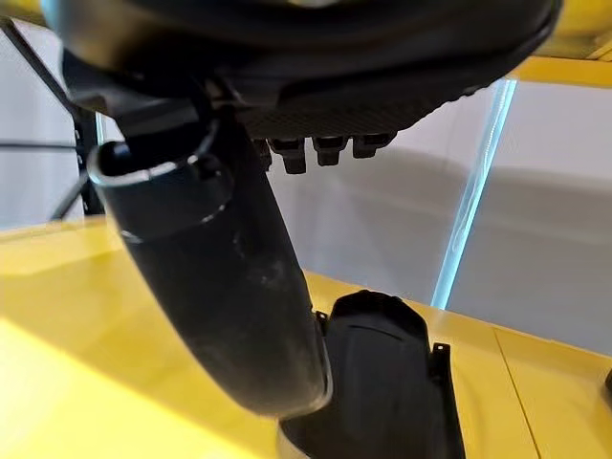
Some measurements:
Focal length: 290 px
depth from camera for pixel 526,364
(Unit: cm) Round it. Just the number.
=> 39
Checking: how far is pixel 112,306 from my camera right now? (Unit: cm) Round it. Just the number.
=> 39
Between pixel 185,273 and pixel 311,373, which is at greater depth?
=> pixel 311,373
Depth of pixel 163,256 from the viewer? (Unit: cm) Round it. Just the number.
=> 6
How far is pixel 305,68 from where the picture was taken? (Unit: cm) Round it. Just the number.
=> 5
